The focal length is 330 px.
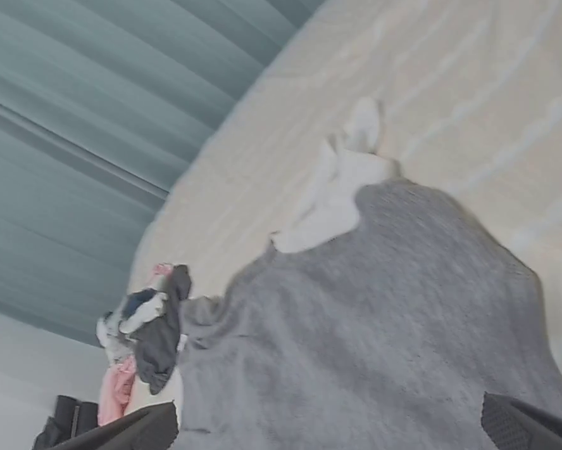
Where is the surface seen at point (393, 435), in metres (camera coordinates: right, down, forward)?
(0.077, 0.149, 0.196)

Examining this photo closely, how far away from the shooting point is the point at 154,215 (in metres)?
1.78

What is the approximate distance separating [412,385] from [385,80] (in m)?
0.38

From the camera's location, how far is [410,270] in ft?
0.80

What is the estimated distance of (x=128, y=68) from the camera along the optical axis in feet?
4.36

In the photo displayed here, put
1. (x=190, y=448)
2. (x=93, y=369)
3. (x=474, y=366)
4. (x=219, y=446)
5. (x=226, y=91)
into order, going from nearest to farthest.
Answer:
(x=474, y=366)
(x=219, y=446)
(x=190, y=448)
(x=226, y=91)
(x=93, y=369)

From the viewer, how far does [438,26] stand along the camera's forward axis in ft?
1.14

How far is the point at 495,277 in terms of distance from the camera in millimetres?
191

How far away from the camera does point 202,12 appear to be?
124.0cm

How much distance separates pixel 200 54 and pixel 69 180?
0.92 metres

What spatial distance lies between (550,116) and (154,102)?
5.077ft

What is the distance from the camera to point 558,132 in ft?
0.63

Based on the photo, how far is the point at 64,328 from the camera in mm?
2179

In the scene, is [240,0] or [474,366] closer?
[474,366]

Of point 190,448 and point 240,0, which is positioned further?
point 240,0

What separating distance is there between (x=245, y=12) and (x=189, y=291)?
1.18 meters

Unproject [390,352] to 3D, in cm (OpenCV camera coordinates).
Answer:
(8.3, 9.8, 23.0)

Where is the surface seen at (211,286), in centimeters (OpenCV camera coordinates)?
(-13.7, 11.8, 63.4)

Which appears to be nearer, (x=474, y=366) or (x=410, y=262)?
(x=474, y=366)

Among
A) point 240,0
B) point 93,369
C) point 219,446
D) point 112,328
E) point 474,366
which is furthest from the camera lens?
point 93,369

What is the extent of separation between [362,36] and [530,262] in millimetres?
526

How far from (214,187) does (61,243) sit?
1.41 metres

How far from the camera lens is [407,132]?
334mm
